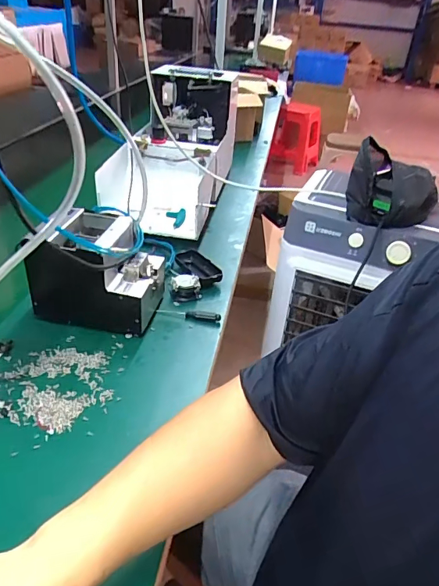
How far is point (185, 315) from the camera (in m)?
0.736
